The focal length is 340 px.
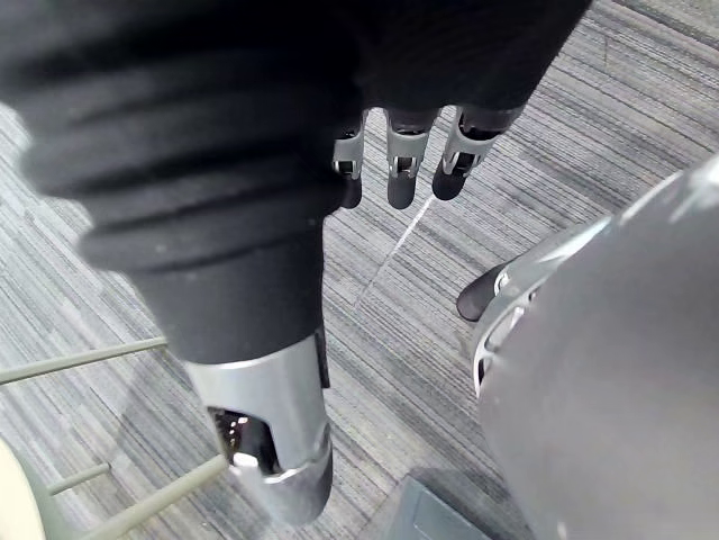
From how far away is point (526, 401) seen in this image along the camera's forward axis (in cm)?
11.6

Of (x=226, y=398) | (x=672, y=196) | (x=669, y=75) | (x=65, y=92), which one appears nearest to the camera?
(x=65, y=92)

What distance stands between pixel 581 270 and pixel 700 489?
6.6 centimetres

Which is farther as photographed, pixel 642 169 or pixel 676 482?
pixel 642 169

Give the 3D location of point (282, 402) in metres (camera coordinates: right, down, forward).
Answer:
(-0.013, 0.024, 0.067)

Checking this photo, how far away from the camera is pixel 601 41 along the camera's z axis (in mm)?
512

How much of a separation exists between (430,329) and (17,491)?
585 millimetres

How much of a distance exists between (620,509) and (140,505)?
21.46 inches

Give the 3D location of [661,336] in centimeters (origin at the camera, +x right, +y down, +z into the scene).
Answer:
(7.6, 1.4, 8.2)

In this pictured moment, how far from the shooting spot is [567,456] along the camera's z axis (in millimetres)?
94

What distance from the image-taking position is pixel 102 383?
874 mm

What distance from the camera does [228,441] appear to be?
69 mm

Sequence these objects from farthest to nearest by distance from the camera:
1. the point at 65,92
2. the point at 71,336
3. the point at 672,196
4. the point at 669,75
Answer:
1. the point at 71,336
2. the point at 669,75
3. the point at 672,196
4. the point at 65,92

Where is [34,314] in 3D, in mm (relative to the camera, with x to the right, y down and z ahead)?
(-894, 94, 965)

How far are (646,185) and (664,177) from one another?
0.025 m

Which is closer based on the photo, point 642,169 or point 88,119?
point 88,119

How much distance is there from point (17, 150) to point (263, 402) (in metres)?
1.370

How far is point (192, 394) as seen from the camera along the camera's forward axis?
0.774m

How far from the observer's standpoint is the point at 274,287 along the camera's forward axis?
0.057 meters

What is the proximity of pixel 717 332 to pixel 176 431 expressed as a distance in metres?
0.927

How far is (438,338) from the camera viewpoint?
0.598 metres

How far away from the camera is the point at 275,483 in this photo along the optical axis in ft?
0.248
